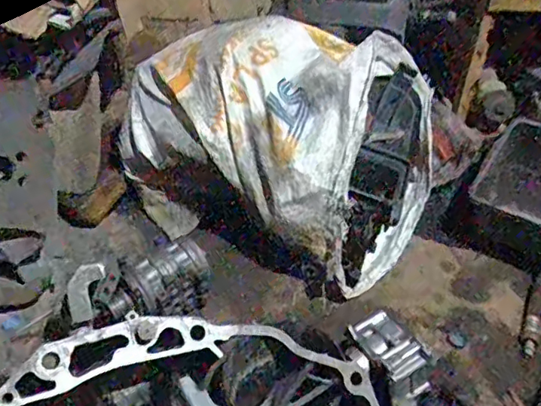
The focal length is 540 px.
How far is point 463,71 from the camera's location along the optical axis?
1183 mm

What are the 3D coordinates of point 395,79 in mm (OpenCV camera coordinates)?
(239, -237, 1039)

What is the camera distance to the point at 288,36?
3.437ft

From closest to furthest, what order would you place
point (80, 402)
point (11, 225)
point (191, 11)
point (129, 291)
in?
point (80, 402), point (129, 291), point (11, 225), point (191, 11)

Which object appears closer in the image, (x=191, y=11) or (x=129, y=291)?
(x=129, y=291)

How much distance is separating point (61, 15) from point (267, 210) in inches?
20.51

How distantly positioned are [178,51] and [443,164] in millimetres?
619

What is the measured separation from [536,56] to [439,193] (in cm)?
38.1

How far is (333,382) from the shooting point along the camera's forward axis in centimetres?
50.4

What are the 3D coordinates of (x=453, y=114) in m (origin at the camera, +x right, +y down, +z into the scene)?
(0.406, -0.195, 1.197)

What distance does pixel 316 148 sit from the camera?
927 millimetres

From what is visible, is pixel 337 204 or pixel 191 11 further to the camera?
pixel 191 11

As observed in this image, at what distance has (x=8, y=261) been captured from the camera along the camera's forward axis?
0.989 m

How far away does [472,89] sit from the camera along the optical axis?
121.2 cm

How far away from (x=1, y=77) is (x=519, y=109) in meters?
1.085

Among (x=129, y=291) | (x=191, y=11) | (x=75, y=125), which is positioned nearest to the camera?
(x=129, y=291)

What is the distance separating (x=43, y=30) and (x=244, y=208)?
1.606 feet

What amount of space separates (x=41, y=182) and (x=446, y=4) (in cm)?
90.9

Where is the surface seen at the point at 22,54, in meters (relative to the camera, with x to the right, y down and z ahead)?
(-0.457, -0.274, 1.005)

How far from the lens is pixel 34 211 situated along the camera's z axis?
104.4cm

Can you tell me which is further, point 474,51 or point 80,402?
point 474,51

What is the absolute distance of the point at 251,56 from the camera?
3.254 feet

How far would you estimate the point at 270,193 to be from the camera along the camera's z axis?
96.8cm
